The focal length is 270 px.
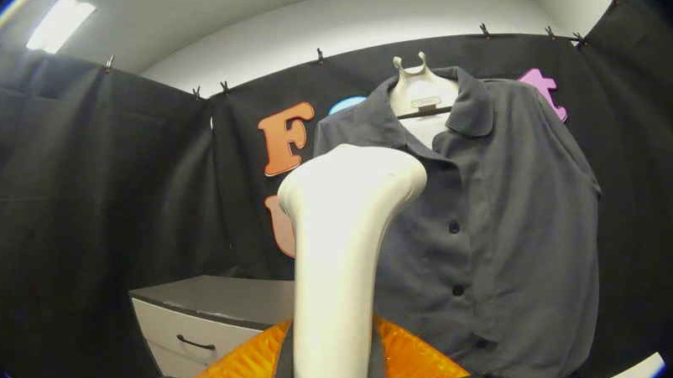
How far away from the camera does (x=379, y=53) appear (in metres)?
1.200

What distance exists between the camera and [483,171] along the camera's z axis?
35.1 centimetres

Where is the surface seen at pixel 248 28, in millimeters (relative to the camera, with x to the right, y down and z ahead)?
(-704, -1536, 1826)

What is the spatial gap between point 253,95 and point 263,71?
0.382 metres

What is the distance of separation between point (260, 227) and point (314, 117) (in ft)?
2.173

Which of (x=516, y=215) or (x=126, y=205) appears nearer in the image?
(x=516, y=215)

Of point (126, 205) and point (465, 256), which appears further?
point (126, 205)

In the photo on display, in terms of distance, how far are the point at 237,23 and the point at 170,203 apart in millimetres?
1944

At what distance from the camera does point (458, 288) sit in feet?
1.097

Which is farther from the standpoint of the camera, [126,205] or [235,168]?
[235,168]

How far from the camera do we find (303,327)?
9.4cm

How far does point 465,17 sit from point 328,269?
2.154 meters

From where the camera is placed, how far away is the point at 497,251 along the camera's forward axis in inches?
12.62

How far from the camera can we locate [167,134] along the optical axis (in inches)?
45.19

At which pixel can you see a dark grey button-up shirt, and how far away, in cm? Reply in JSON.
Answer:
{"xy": [500, 229], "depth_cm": 32.6}

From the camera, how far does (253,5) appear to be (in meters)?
1.723

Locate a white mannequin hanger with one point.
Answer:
[420,95]

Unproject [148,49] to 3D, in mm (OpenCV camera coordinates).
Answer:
(-1739, -1567, 1810)

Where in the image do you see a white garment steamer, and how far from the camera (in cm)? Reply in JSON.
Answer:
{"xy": [336, 296], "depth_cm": 10.1}

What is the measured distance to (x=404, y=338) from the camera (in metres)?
0.100
